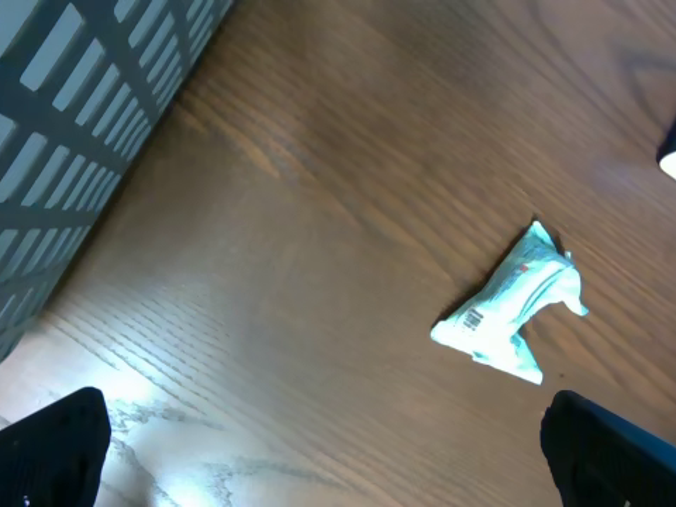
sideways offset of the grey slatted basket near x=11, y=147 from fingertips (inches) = 3.8 to the left
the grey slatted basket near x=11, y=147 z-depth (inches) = 5.6
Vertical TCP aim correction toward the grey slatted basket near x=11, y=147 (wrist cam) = up
